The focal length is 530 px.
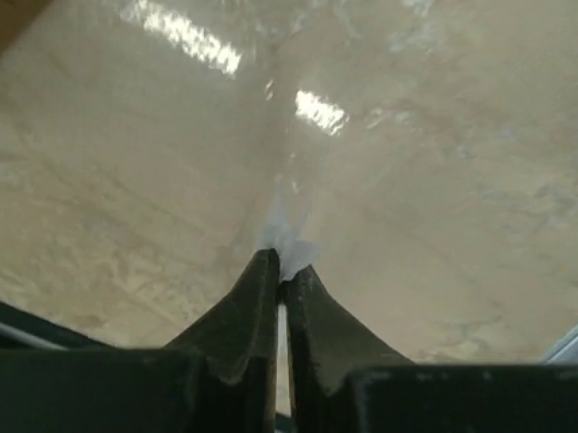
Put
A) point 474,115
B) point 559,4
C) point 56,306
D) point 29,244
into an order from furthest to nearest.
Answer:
point 56,306
point 29,244
point 474,115
point 559,4

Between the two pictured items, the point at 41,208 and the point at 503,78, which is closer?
the point at 503,78

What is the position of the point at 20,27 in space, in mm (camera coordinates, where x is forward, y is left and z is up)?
(239, 123, 87)

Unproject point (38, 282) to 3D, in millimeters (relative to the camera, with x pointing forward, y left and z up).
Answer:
(341, 161, -42)

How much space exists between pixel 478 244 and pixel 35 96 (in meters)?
0.261

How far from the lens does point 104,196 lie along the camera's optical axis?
0.305 meters

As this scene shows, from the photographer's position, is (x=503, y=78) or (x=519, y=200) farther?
(x=519, y=200)

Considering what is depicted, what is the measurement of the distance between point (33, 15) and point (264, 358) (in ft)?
0.752

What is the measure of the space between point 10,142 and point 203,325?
24.8 centimetres

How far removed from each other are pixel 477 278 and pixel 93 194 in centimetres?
23.6

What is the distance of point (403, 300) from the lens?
0.342 meters

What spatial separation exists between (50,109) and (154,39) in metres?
0.071

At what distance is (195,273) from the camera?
33.4cm

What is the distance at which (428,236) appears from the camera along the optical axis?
315mm

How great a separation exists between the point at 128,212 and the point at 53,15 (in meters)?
0.114

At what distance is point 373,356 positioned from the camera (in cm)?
3.4

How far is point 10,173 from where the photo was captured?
0.978ft

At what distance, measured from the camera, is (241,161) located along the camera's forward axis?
0.955 ft

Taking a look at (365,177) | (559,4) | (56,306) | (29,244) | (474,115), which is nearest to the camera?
(559,4)

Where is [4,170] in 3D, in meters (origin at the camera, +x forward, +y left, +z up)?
(0.297, 0.161, 0.026)

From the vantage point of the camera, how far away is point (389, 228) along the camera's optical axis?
12.30 inches

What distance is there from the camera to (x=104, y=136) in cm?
28.5

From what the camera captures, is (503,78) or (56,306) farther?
(56,306)
